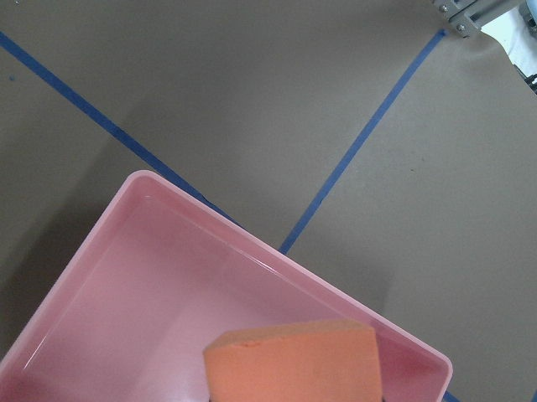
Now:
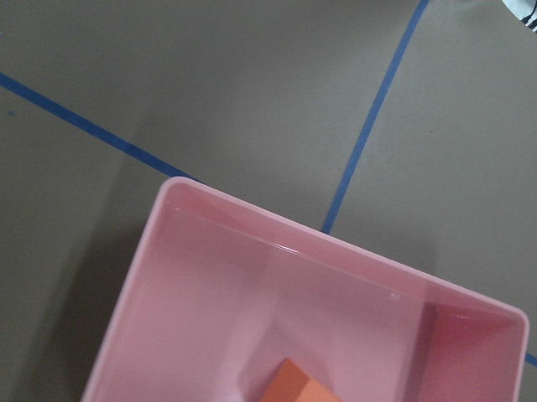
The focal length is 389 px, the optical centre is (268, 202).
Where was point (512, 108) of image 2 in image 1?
[496, 162]
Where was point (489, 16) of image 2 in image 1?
[494, 69]
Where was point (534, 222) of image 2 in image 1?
[494, 275]
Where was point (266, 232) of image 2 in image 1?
[226, 235]
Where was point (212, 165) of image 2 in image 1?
[192, 162]
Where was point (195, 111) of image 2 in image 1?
[187, 108]
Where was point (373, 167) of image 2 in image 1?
[347, 193]
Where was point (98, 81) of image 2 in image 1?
[100, 63]
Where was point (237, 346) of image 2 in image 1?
[179, 335]
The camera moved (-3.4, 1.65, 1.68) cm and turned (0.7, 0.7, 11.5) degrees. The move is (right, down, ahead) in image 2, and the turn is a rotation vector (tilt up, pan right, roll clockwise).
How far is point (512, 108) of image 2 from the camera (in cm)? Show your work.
Same point in image 1: (496, 162)
Lens distortion: small
With the camera's turn undone = (496, 162) rotated by (-0.7, -0.7, -11.5) degrees = (477, 123)
Parallax in x = 477 − 512 = -35 px
Pixels from centre = 477 − 268 = 209 px
Depth = (focal length × move right − pixels from centre × move ahead) / parallax = (389 × (-3.4) − 209 × 1.68) / (-35) = (-1322.6 − 351.12) / (-35) = -1673.72 / (-35) = 47.8 cm
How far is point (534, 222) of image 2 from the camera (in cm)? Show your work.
Same point in image 1: (494, 275)
Lens distortion: small
With the camera's turn undone = (494, 275) rotated by (-0.7, -0.7, -11.5) degrees = (498, 234)
Parallax in x = 498 − 534 = -36 px
Pixels from centre = 498 − 268 = 230 px
Depth = (focal length × move right − pixels from centre × move ahead) / parallax = (389 × (-3.4) − 230 × 1.68) / (-36) = (-1322.6 − 386.4) / (-36) = -1709 / (-36) = 47.5 cm
